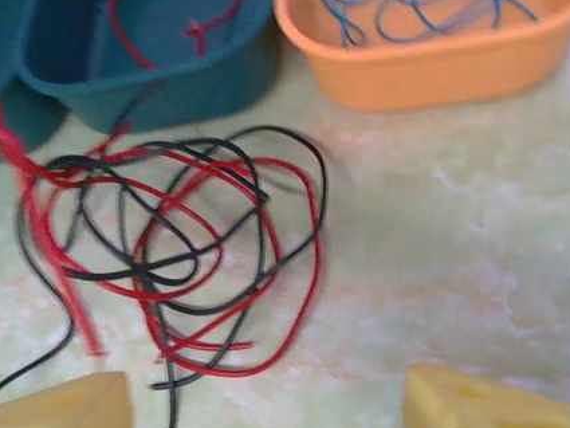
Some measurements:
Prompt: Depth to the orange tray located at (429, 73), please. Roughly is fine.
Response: The camera is separated from the orange tray located at (429, 73) by 26 cm.

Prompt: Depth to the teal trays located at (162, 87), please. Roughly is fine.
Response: The camera is separated from the teal trays located at (162, 87) by 29 cm.

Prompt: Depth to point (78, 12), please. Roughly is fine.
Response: The camera is separated from point (78, 12) by 38 cm.

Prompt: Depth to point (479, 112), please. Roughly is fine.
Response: The camera is separated from point (479, 112) by 30 cm.

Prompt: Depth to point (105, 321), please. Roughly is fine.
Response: The camera is separated from point (105, 321) by 29 cm.

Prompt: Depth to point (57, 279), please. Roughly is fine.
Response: The camera is separated from point (57, 279) by 31 cm.

